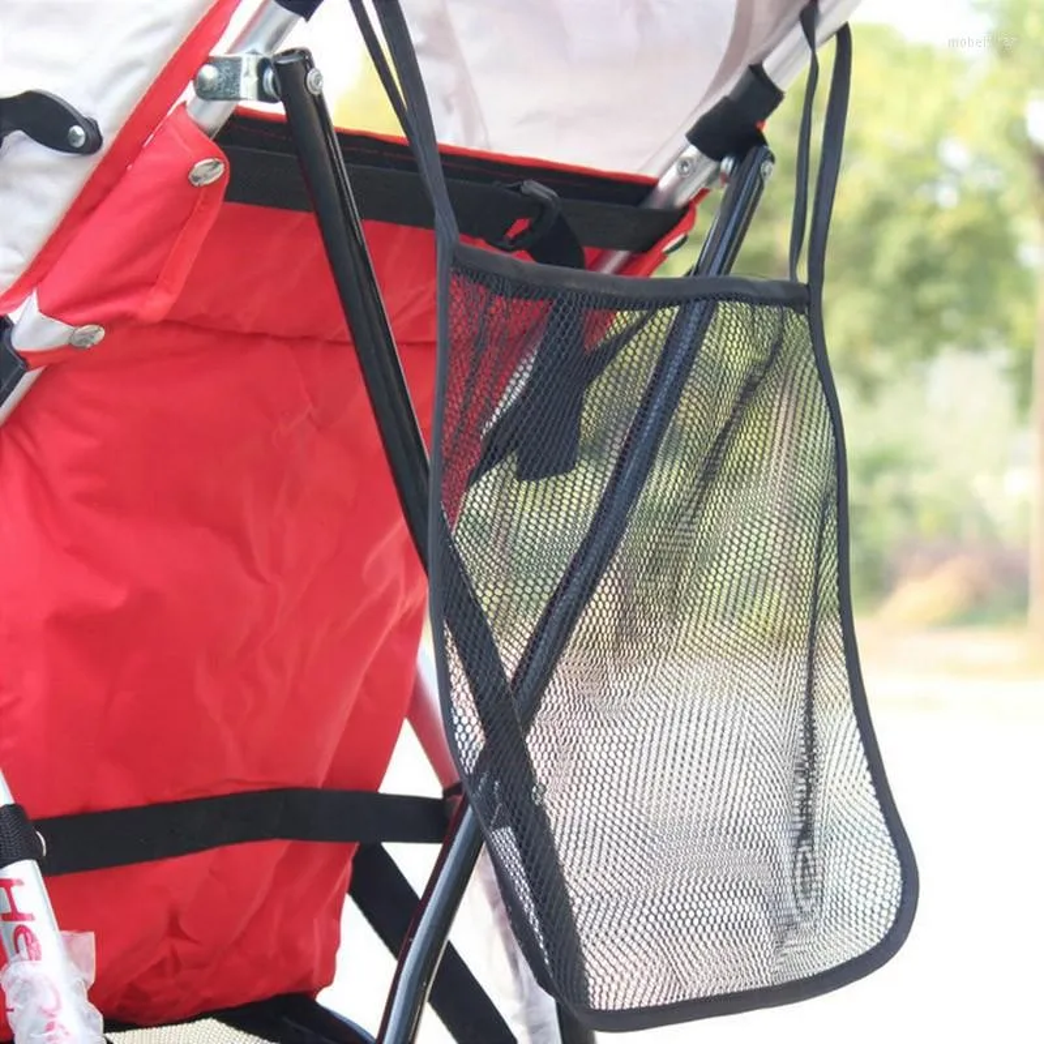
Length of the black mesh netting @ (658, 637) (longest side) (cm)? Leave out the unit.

35

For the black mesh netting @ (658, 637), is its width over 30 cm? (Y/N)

N

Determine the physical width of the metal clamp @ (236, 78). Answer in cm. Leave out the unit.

2

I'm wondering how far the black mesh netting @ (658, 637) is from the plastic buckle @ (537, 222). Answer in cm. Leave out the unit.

24

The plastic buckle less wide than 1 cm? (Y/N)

N

